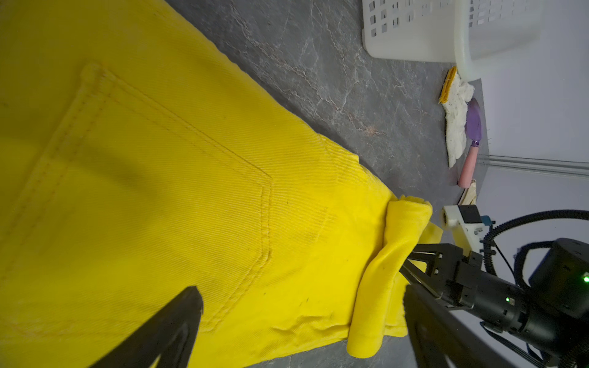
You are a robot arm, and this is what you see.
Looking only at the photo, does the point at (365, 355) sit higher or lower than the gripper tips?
The point at (365, 355) is lower in the photo.
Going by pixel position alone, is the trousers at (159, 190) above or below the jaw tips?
The trousers at (159, 190) appears above the jaw tips in the 2D image.
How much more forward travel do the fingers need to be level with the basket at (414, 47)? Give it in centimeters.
14.7 cm.
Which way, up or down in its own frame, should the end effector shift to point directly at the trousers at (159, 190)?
It's up.
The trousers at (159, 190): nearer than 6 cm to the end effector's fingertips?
No.
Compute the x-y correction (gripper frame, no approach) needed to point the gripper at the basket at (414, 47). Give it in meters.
You'd move 0.104 m right and 0.104 m up.
